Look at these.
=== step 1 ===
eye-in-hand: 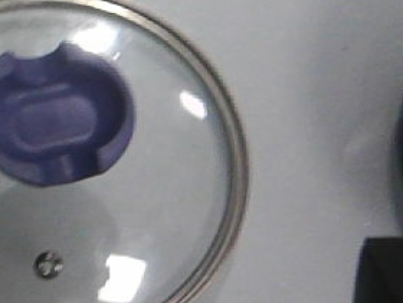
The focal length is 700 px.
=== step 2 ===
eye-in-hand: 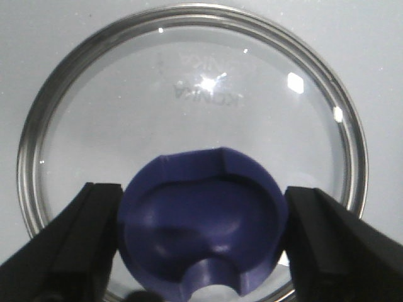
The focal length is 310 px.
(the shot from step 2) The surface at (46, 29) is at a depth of 15 centimetres.
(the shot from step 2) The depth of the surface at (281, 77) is 16 centimetres.
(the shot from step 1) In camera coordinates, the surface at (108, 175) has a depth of 31 centimetres.
